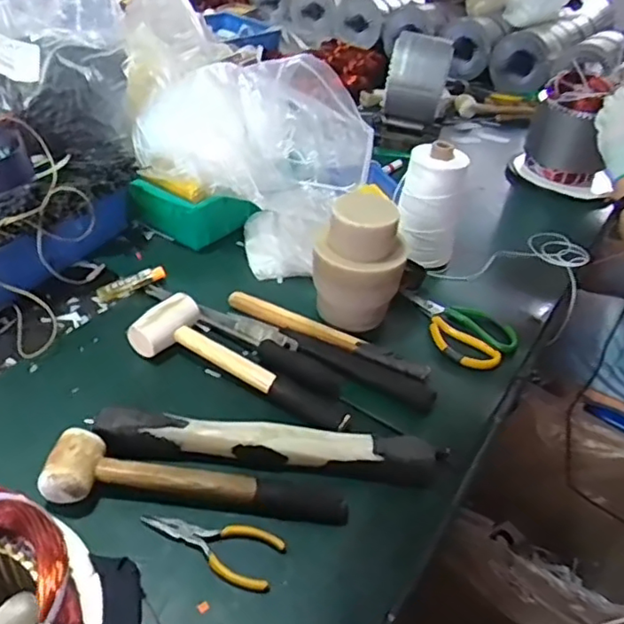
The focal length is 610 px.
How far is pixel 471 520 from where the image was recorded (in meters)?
1.38

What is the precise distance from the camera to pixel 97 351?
69.5 centimetres

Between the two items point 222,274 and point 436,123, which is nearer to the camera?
point 222,274

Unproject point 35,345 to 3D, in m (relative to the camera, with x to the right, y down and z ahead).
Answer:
(-0.312, 0.038, 0.692)

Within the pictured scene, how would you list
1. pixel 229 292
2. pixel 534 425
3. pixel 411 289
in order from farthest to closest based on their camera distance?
pixel 534 425, pixel 411 289, pixel 229 292

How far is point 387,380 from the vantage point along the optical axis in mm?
690

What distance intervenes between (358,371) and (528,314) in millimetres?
340

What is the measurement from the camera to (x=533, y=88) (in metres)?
1.80

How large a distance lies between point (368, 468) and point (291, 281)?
338 millimetres

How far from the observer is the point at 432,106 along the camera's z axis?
1.30 meters

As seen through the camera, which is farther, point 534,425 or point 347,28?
point 347,28

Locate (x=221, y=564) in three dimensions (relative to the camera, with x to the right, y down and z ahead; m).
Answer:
(-0.075, 0.208, 0.504)

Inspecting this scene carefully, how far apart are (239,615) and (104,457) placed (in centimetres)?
17.9

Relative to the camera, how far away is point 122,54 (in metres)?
0.88

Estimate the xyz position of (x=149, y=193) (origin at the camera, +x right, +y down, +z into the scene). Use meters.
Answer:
(-0.230, -0.168, 0.866)

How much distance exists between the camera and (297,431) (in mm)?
586

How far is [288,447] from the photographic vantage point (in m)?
0.58

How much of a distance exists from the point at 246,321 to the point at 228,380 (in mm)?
90

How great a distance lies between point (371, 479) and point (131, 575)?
0.752ft

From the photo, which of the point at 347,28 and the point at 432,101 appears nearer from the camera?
the point at 432,101

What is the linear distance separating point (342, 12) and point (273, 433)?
1.73 meters

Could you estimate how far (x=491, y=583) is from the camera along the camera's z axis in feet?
2.89

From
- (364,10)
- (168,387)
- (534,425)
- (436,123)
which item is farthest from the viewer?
(364,10)
